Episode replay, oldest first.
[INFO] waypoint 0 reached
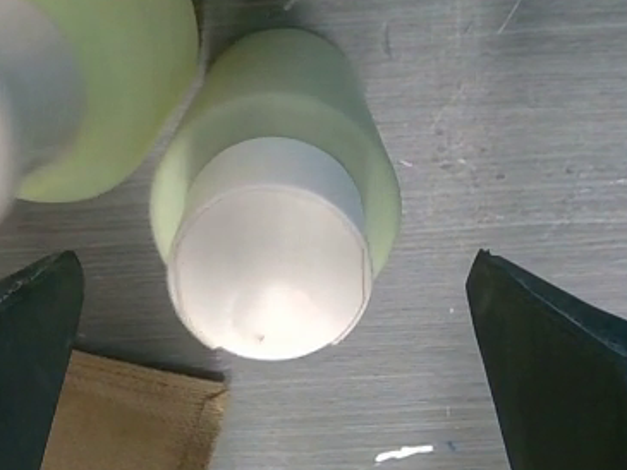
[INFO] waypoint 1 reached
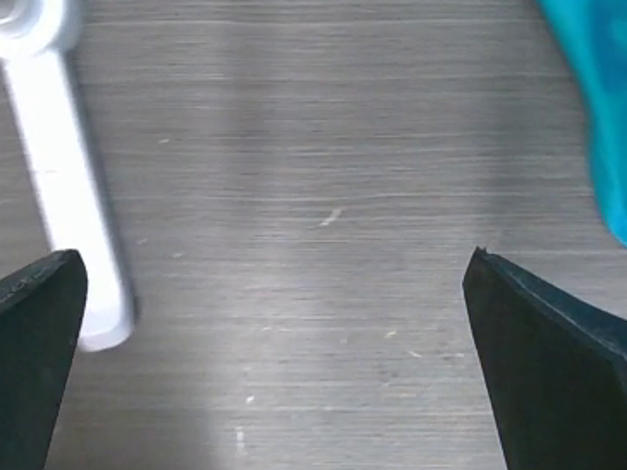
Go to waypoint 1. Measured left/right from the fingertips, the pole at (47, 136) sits 4.8 in left.
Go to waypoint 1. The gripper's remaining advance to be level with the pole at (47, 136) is 6.6 in.
